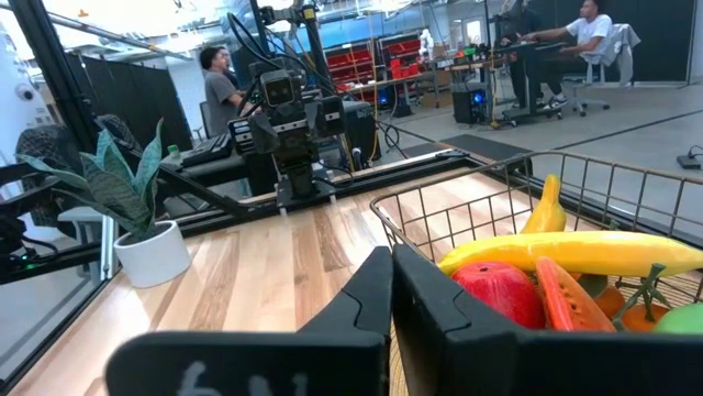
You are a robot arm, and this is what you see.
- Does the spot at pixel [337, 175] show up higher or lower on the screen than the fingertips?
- In the picture, the spot at pixel [337, 175] appears higher than the fingertips.
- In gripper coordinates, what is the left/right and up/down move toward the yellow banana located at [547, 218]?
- Aligning the claw with the yellow banana located at [547, 218] in the tool frame takes 20.2 centimetres right and 9.8 centimetres down.
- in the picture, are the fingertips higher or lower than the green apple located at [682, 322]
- In the picture, the fingertips appear higher than the green apple located at [682, 322].
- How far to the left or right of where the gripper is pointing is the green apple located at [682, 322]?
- For the green apple located at [682, 322]: 19.0 centimetres right.
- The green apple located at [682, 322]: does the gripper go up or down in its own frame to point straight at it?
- For pointing at the green apple located at [682, 322], the required vertical shift in the gripper's frame is down.
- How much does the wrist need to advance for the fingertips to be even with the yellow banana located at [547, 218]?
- About 25.8 centimetres along the axis.
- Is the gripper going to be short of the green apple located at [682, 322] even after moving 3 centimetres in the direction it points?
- Yes.
